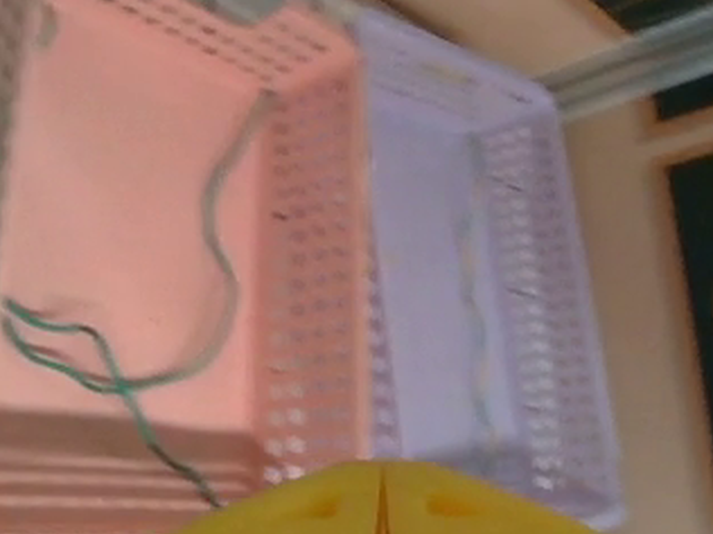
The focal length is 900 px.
Prompt: ok so the spot at pixel (335, 487) and the spot at pixel (86, 377), which one is further away from the camera in this shot
Response: The spot at pixel (86, 377).

Prompt: ok so the spot at pixel (310, 239) and the spot at pixel (402, 503), which one is further away from the camera in this shot
Response: The spot at pixel (310, 239).

Prompt: ok so the spot at pixel (687, 152) and the spot at pixel (362, 107), which one is further away from the camera in this shot
Response: The spot at pixel (687, 152).

Prompt: The spot at pixel (251, 93) is how far from the camera? Report lengths in metres.
Response: 0.561 m.

Prompt: Between the spot at pixel (362, 107) and the spot at pixel (335, 487), what's the distance? Report lengths in metres.
Response: 0.451 m.

